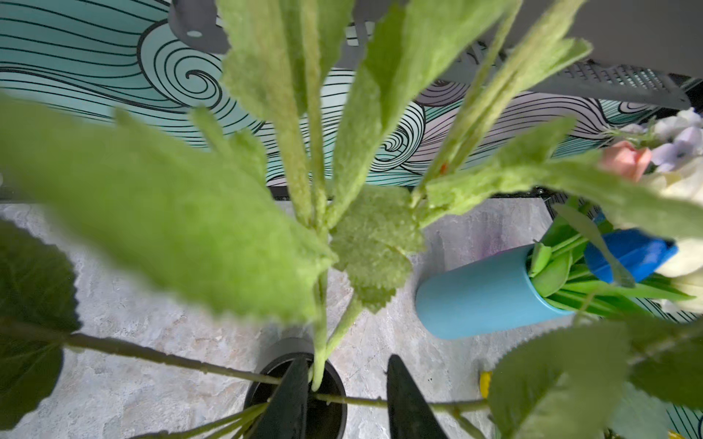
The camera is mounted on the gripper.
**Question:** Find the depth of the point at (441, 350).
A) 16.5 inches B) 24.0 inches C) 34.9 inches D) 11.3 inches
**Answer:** A)

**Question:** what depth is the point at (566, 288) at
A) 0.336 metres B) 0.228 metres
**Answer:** B)

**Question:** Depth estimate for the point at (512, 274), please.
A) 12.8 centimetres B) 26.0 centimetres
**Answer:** B)

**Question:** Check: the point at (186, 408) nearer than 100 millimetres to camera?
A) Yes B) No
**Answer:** B)

